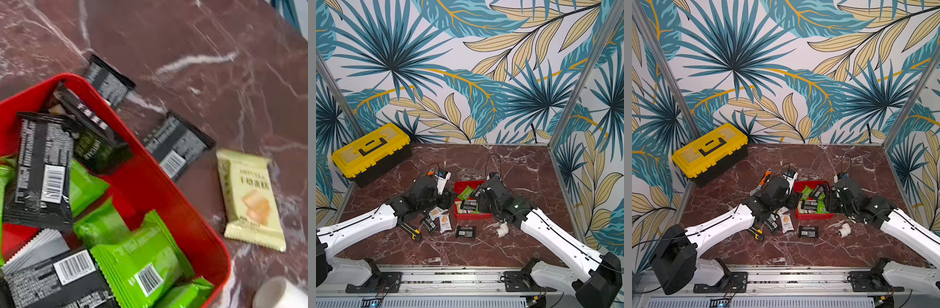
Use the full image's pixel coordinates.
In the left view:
Operator: nearer the camera? point (x=130, y=151) or point (x=226, y=175)
Reply in plain English.
Robot: Of point (x=130, y=151) and point (x=226, y=175), the one in front from the camera's view is point (x=130, y=151).
Operator: How far away does point (x=250, y=235) sit from the point where this was shot? Reply in plain English.
Robot: The image puts point (x=250, y=235) at a depth of 0.381 metres.
Operator: How much distance lies between point (x=176, y=140) and point (x=221, y=140), point to point? Reply in plain English.
Robot: The distance from point (x=176, y=140) to point (x=221, y=140) is 0.069 metres.
Operator: What's the range from the camera to point (x=221, y=140)? Reply in plain English.
Robot: Along the camera's viewing axis, point (x=221, y=140) is 0.438 metres out.
Operator: the depth at point (x=79, y=234)? Reply in plain English.
Robot: The distance from the camera to point (x=79, y=234) is 0.282 metres.
Operator: distance from camera to point (x=176, y=140)? Reply in plain English.
Robot: Relative to the camera, point (x=176, y=140) sits at a depth of 0.385 metres.
Operator: distance camera point (x=203, y=143)
Reply in plain English.
Robot: From the viewpoint of this photo, point (x=203, y=143) is 0.400 metres away.
Operator: Could you tell me how far apart point (x=250, y=235) and point (x=203, y=143) really are? Reply in plain English.
Robot: Between point (x=250, y=235) and point (x=203, y=143), the distance is 0.086 metres.
